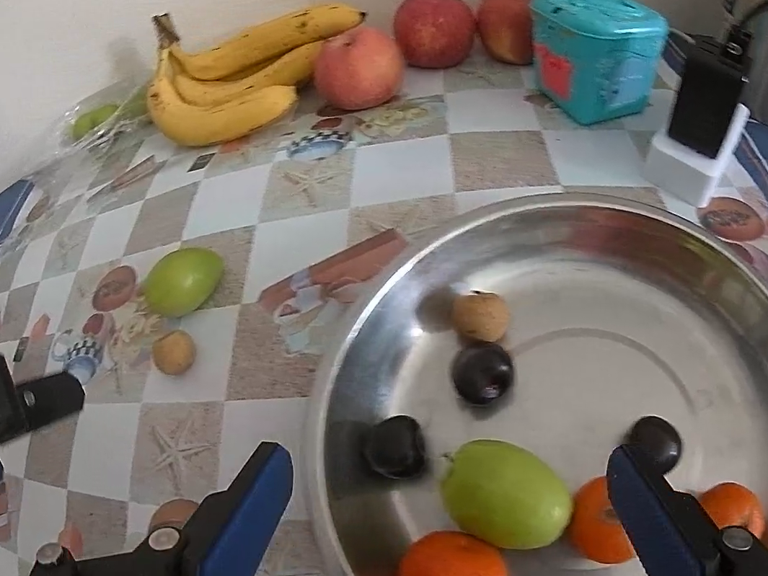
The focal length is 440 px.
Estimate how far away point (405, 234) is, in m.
0.253
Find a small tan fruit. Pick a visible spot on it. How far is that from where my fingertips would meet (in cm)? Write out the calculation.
Where the fingertips would meet: pixel (449, 450), depth ≈ 12.9 cm
Small tan fruit: pixel (478, 312), depth ≈ 20.0 cm
Ahead = object depth - fingertip depth = 20.0 - 12.9 = 7.1 cm
Right of the fingertips ≈ 1.4 cm
Down from the fingertips ≈ -4.4 cm
Straight-line distance = √(ahead² + right² + down²) = √(7.1² + 1.4² + (-4.4)²) = 8.5 cm
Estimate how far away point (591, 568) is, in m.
0.160
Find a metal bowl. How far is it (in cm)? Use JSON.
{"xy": [638, 316], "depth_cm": 21.3}
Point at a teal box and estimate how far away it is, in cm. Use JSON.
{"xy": [598, 45], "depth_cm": 22.6}
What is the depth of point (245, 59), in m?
0.321
